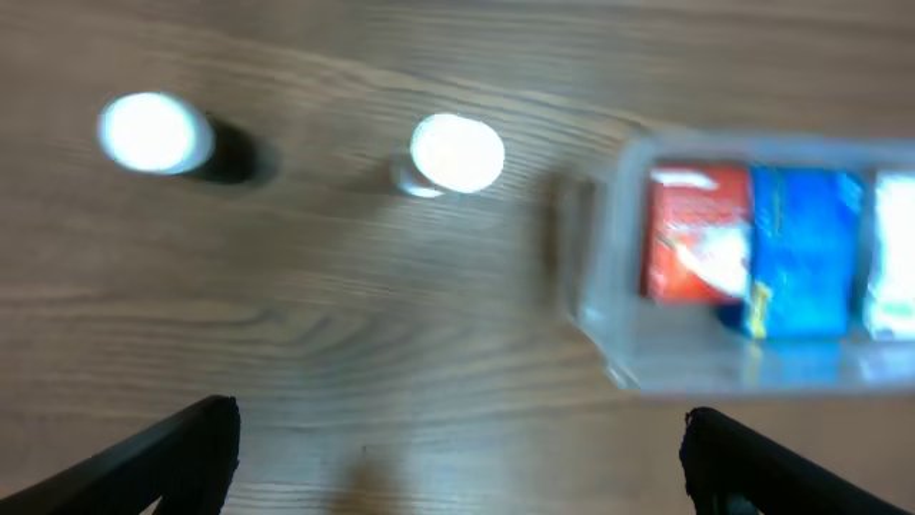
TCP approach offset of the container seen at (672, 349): 8 inches
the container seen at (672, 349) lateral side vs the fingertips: right
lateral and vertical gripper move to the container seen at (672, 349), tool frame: right: 6 inches, down: 6 inches
